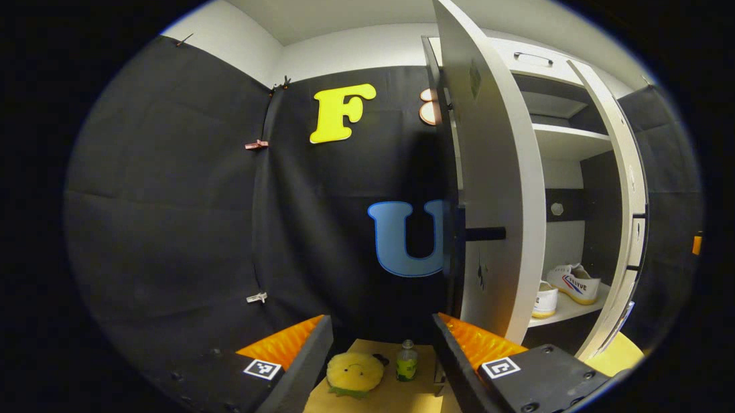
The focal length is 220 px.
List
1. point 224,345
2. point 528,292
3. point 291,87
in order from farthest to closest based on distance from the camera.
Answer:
point 291,87 → point 224,345 → point 528,292

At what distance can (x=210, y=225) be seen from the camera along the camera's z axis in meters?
0.574

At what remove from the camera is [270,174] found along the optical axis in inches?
32.88

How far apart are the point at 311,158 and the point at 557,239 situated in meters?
0.956

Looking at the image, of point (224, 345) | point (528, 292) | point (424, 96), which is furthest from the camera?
point (424, 96)

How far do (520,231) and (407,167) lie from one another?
674mm

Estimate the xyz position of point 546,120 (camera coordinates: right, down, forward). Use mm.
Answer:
(598, -348, 480)

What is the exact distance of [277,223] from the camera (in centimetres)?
80.9

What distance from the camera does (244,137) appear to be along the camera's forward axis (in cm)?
75.0

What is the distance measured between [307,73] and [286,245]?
97.7 cm

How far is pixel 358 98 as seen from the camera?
80.6 cm

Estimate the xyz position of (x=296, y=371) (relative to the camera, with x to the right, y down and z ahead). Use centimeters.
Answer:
(-3.3, 8.0, 6.3)

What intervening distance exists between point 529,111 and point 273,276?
1186 millimetres

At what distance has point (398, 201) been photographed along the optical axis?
0.744m

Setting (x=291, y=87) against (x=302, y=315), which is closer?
(x=302, y=315)

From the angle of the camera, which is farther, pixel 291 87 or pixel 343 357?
pixel 291 87

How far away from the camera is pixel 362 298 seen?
0.746 m

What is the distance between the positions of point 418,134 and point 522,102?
70.1 cm

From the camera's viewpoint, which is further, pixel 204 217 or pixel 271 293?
pixel 271 293

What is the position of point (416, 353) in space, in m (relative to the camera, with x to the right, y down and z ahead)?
(0.138, 0.490, 0.476)

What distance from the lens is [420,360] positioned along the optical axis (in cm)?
53.6

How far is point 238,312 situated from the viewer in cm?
58.8

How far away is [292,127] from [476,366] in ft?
3.270
